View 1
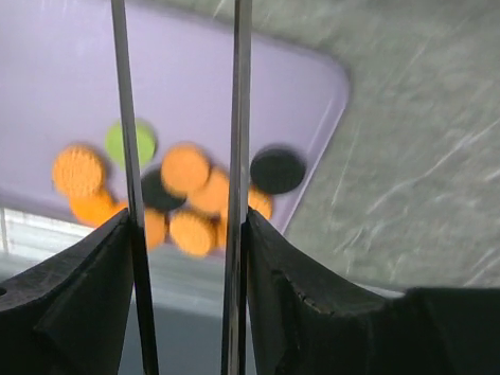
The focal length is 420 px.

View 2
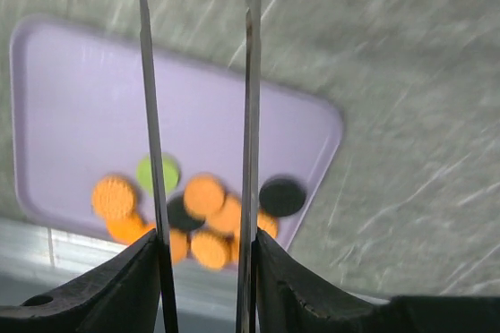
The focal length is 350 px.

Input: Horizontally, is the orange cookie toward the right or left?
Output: Left.
